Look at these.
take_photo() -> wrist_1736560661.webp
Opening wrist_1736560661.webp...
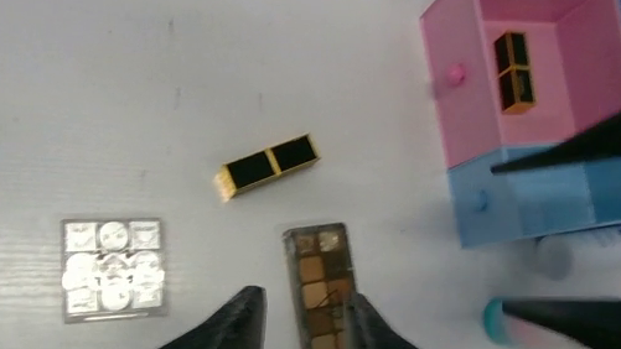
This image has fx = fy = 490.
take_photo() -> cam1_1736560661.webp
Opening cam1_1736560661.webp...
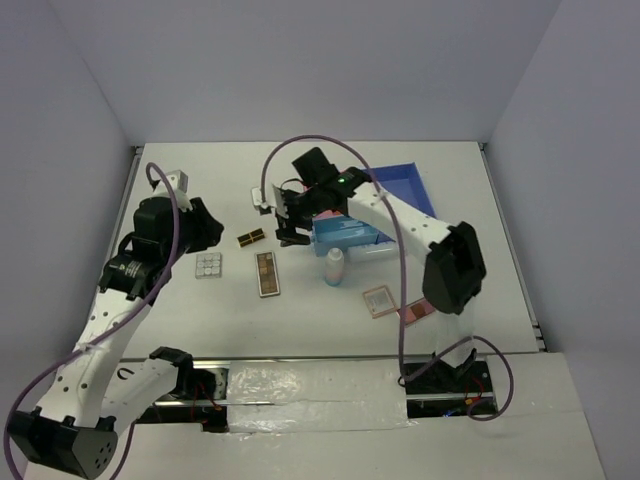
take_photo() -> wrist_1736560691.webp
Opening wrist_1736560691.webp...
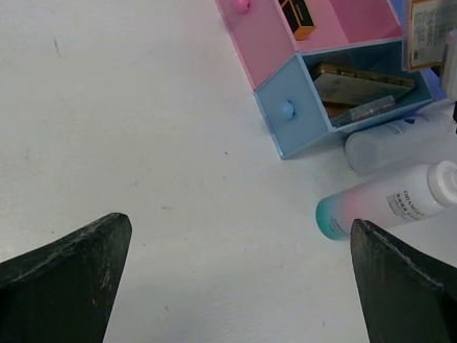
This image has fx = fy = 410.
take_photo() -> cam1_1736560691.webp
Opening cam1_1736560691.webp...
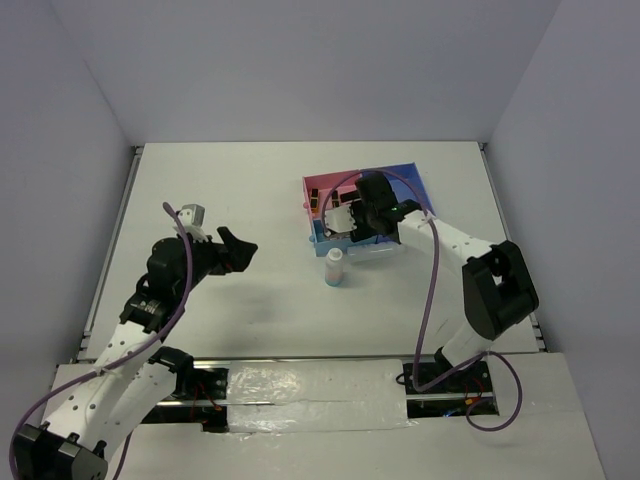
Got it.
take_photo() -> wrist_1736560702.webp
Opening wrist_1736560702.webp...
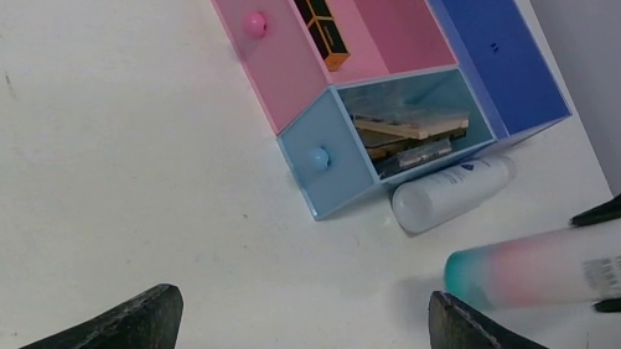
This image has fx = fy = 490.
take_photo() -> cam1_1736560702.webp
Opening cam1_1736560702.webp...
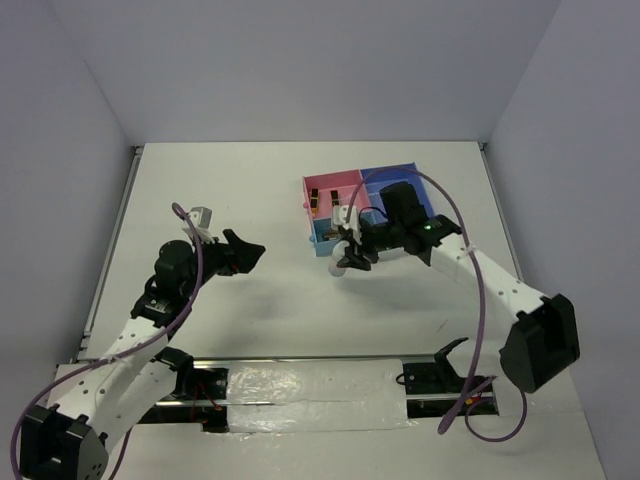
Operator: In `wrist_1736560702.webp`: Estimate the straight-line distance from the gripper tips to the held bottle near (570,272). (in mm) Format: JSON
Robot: {"value_mm": 188}
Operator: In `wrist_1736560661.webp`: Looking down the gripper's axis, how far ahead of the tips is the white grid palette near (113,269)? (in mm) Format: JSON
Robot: {"value_mm": 118}
